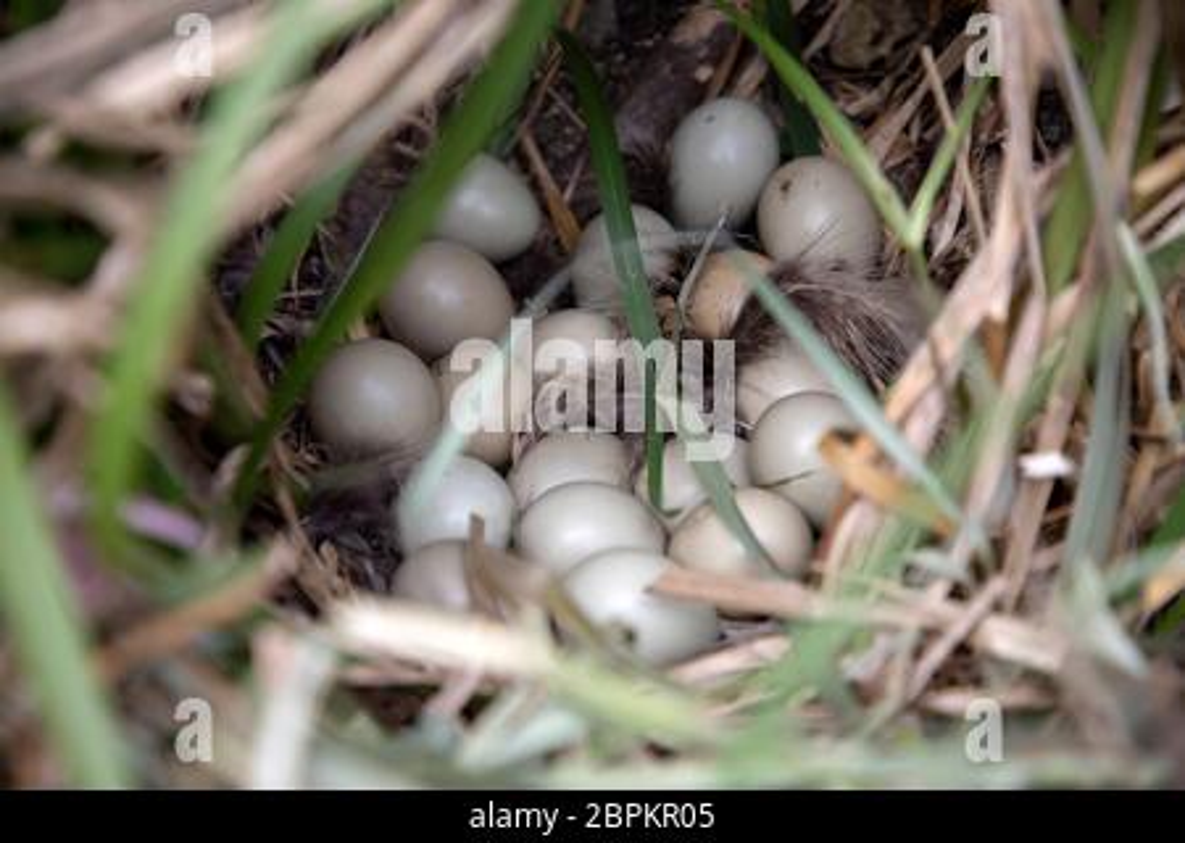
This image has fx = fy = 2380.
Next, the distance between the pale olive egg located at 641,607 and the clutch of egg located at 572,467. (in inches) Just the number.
3.4
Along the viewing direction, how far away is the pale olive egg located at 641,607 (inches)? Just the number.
24.4
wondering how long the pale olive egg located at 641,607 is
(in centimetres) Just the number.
4.0
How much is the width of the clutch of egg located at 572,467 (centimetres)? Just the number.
16.9
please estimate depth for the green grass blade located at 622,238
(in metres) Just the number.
0.698
